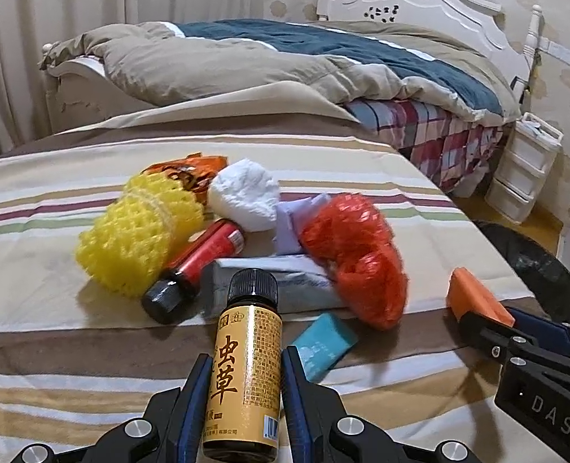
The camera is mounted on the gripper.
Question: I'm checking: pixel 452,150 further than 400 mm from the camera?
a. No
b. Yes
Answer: b

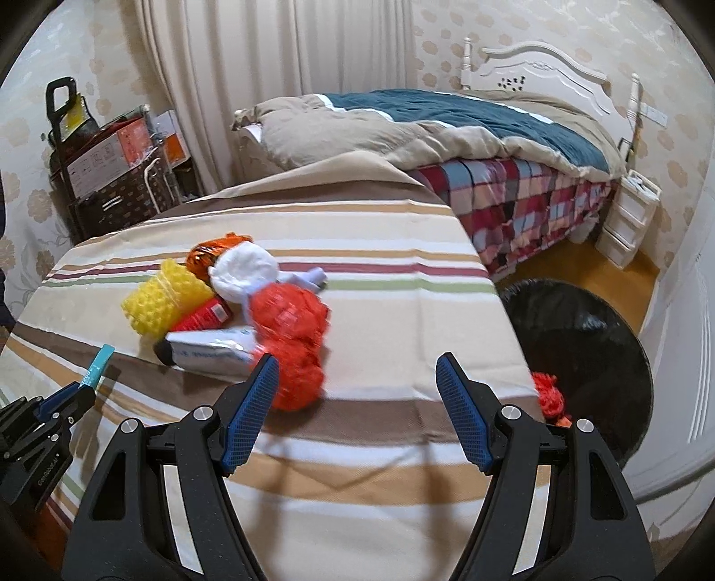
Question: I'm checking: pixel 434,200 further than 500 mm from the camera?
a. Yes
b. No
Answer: b

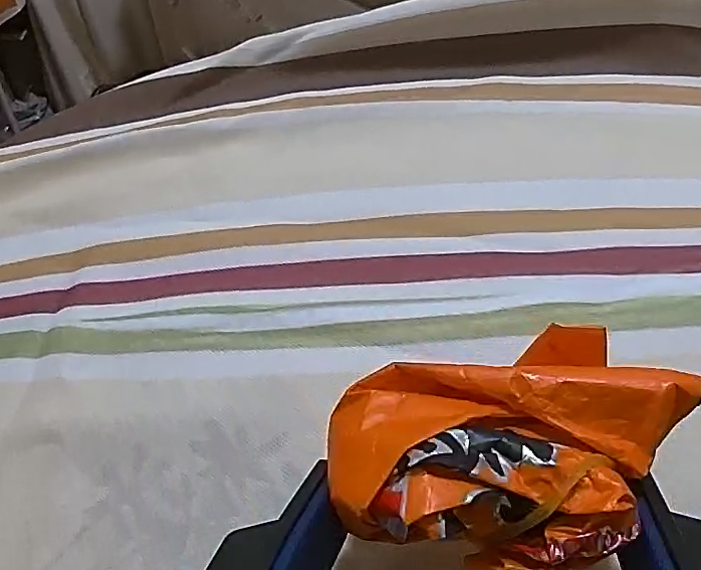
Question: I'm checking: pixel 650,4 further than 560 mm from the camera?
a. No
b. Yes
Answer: a

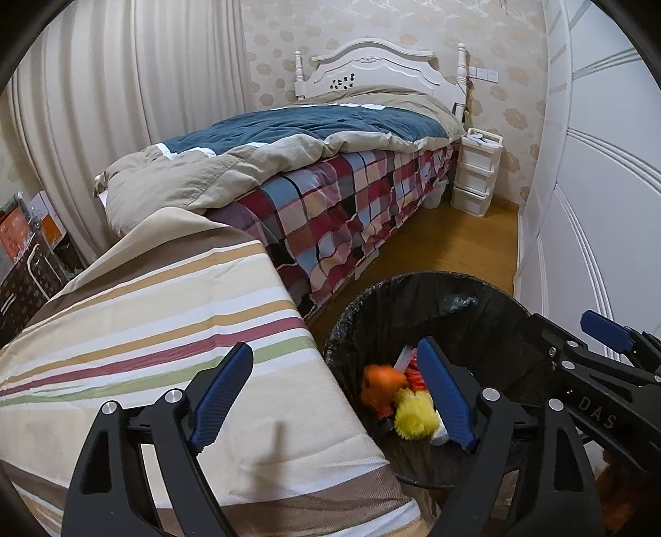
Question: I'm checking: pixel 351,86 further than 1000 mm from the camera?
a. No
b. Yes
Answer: b

